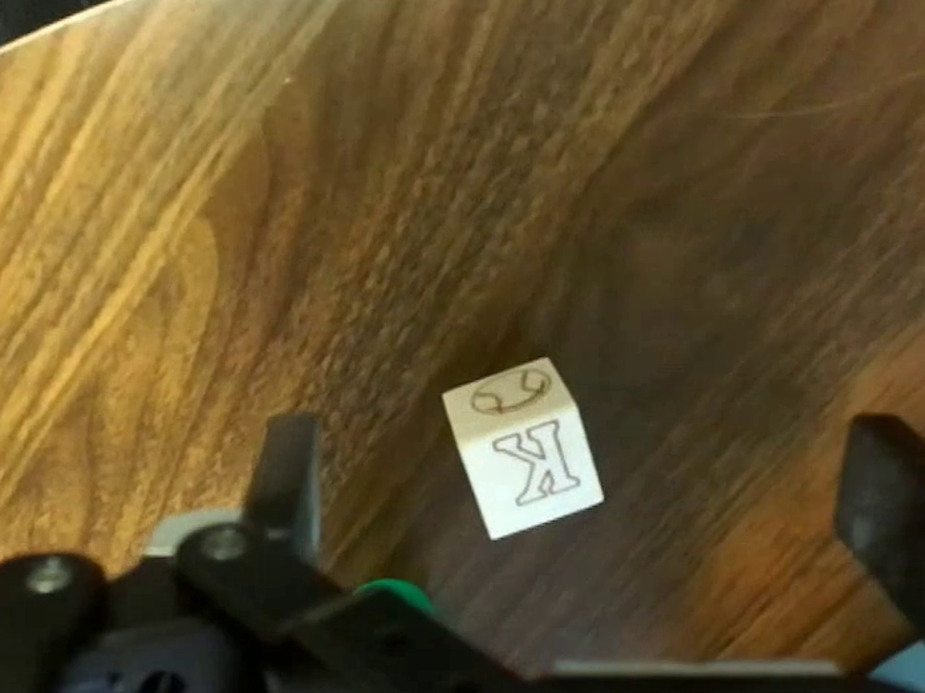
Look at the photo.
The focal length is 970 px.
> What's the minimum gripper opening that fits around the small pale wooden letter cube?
0.031 m
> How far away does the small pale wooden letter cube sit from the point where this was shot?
0.235 m
